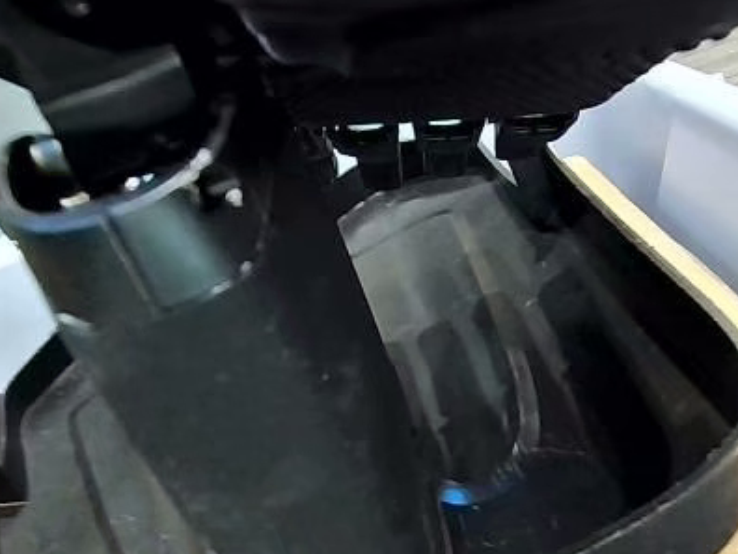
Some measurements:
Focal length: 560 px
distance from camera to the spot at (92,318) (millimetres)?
61 millimetres, roughly.
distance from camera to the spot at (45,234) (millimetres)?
56 millimetres, roughly.
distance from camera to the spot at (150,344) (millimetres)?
62 millimetres, roughly.
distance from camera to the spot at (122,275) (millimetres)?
58 millimetres, roughly.
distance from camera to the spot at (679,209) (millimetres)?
253 millimetres, roughly.
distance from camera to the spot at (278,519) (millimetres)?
79 millimetres, roughly.
